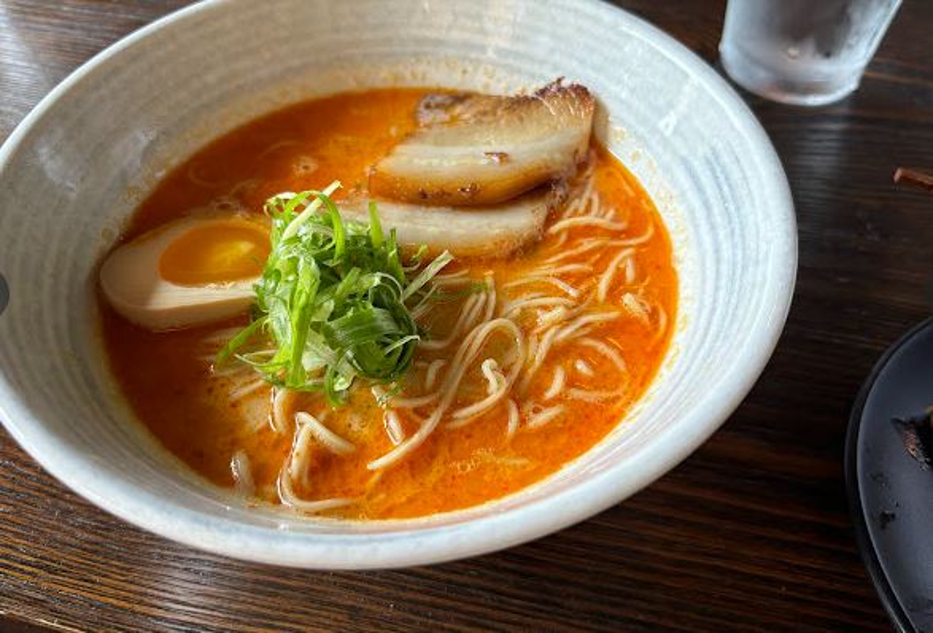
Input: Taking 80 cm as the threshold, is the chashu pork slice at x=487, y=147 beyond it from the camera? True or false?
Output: false
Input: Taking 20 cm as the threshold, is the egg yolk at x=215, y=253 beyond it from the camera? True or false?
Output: true
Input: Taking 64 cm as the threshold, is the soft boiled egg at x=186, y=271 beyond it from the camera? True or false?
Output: false
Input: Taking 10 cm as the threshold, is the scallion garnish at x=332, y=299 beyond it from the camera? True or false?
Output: true
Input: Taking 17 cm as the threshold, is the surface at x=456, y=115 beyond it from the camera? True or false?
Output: true
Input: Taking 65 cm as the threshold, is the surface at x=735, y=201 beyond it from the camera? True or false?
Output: false
